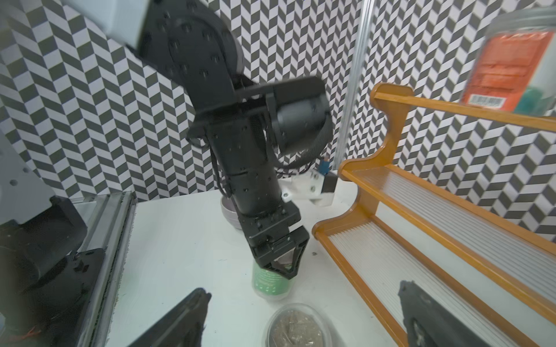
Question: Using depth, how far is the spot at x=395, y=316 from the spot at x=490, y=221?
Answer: approx 186 mm

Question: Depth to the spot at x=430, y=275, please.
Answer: Looks like 370 mm.

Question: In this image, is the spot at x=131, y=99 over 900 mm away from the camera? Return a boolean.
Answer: false

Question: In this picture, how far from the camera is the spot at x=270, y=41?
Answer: 548 mm, roughly.

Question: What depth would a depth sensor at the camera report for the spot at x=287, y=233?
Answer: 231 mm.

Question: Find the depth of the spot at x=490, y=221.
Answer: The depth is 272 mm.

